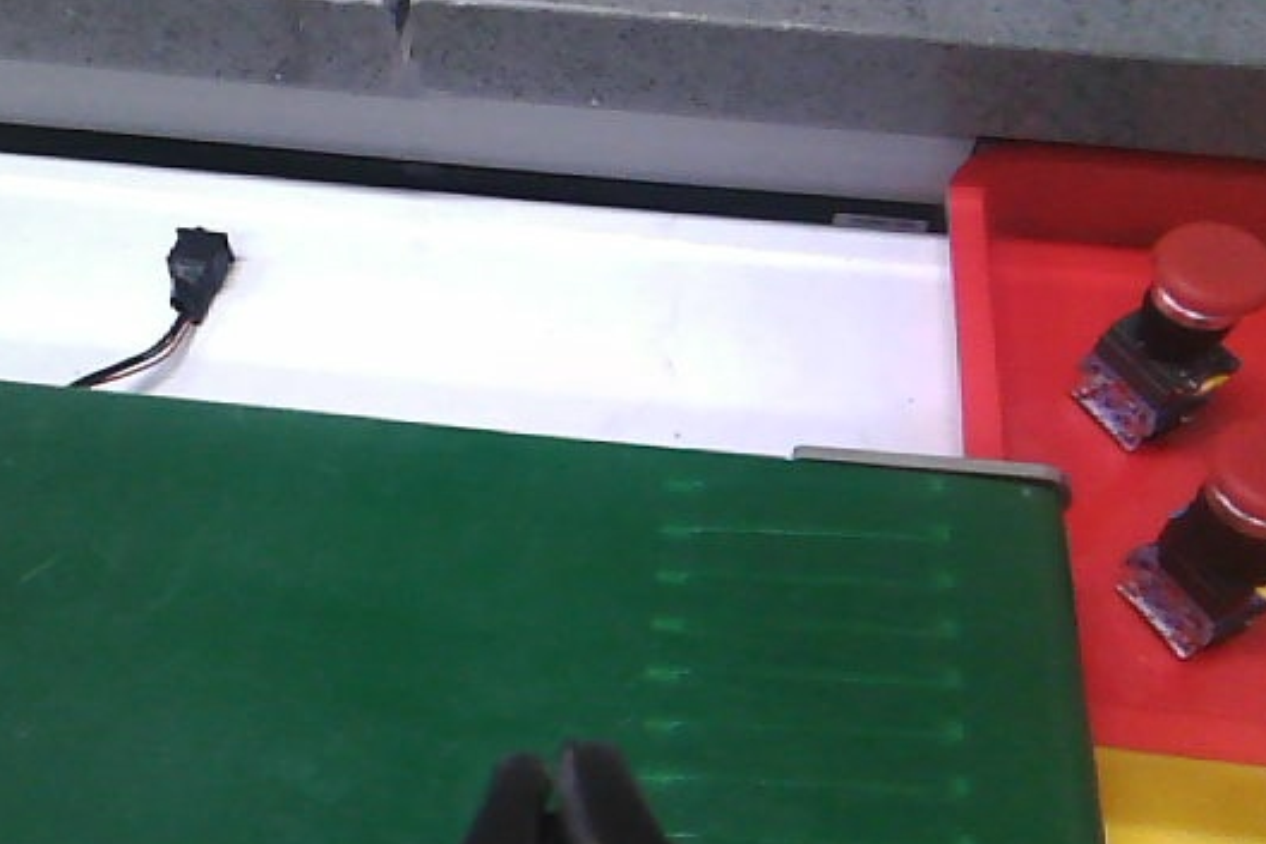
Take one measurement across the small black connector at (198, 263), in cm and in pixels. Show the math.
Physical size ≈ 3.7 cm
Edges: (180, 315), (210, 232)
Apparent size = √((210 - 180)² + (315 - 232)²) = 88 px
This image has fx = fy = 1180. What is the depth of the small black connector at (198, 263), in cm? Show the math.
Depth = focal length · physical size / apparent size = 1180 · 3.7 / 88 = 49.6 cm
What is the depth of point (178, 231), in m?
0.478
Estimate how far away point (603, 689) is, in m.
0.304
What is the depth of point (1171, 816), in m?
0.344
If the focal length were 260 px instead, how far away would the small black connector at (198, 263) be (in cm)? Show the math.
Depth = focal length · physical size / apparent size = 260 · 3.7 / 88 = 10.9 cm
